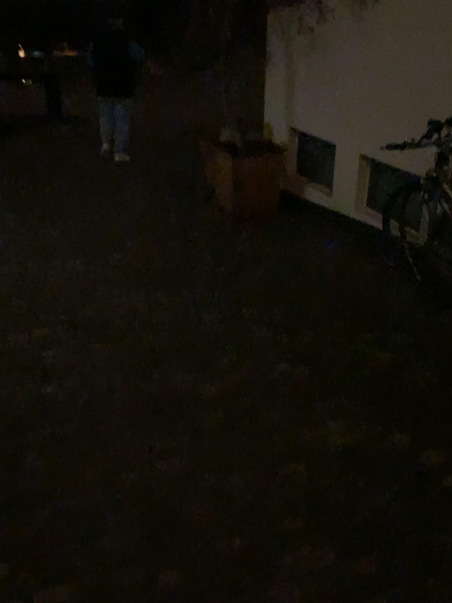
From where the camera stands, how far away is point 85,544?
2.13m

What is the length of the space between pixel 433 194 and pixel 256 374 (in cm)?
155

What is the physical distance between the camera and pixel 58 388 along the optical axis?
3094 millimetres

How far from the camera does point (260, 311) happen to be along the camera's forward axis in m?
4.00

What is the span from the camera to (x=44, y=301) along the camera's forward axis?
4.11 m

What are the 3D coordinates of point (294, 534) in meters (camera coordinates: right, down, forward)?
(0.20, 0.68, 2.19)

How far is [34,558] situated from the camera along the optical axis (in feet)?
6.80

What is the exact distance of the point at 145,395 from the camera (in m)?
3.04

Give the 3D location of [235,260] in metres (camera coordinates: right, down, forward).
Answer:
(0.06, -0.28, 4.95)

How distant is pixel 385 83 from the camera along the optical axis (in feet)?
15.9

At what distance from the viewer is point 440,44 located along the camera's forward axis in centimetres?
427

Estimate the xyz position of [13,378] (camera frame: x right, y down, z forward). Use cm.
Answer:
(-91, 33, 318)

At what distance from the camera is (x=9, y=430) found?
2.76 meters

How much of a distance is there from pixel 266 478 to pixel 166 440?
43cm
